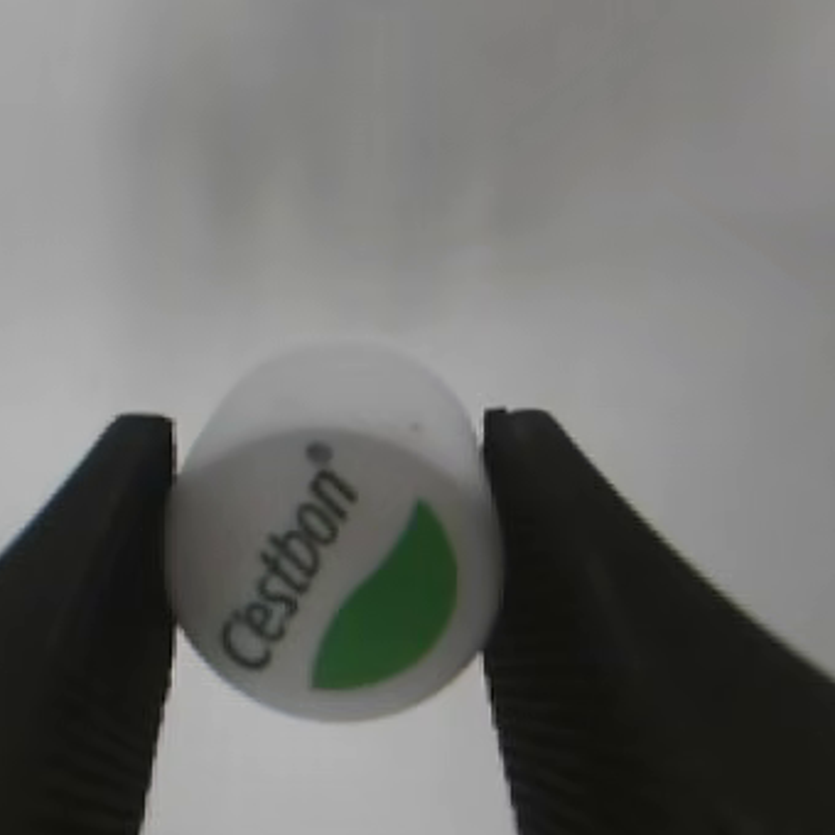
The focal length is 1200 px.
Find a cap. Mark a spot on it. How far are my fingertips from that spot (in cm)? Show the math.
Where the fingertips would meet: pixel (332, 502), depth: about 12.1 cm
Cap: pixel (335, 566), depth: about 10.0 cm
Ahead = object depth - fingertip depth = 10.0 - 12.1 = -2.1 cm
Right of the fingertips: about 0.0 cm
Down from the fingertips: about 0.1 cm
Straight-line distance = sqrt(ahead^2 + right^2 + down^2) = sqrt((-2.1)^2 + 0.0^2 + 0.1^2) = 2.1 cm
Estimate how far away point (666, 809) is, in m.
0.061
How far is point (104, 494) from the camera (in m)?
0.099
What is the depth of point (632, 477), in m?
0.155
